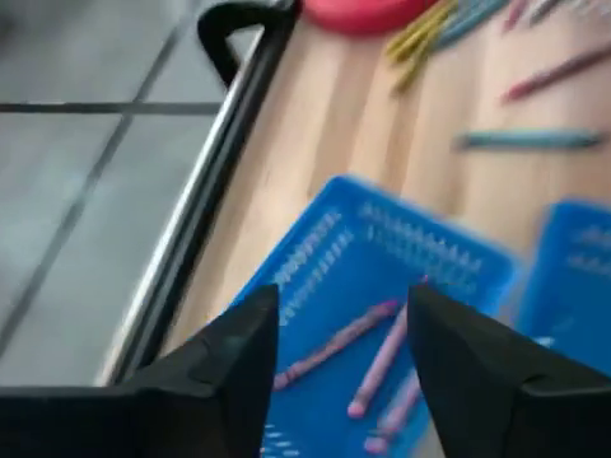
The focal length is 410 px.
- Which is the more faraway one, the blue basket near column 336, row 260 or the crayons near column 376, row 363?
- My answer is the blue basket.
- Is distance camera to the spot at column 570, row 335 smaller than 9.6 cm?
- No
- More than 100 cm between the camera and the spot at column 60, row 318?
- Yes
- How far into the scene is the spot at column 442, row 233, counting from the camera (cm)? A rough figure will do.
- About 22 cm from the camera.
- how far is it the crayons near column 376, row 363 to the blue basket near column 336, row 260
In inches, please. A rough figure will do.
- About 3 in.
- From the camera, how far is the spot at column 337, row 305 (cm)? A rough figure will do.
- Roughly 26 cm from the viewpoint.
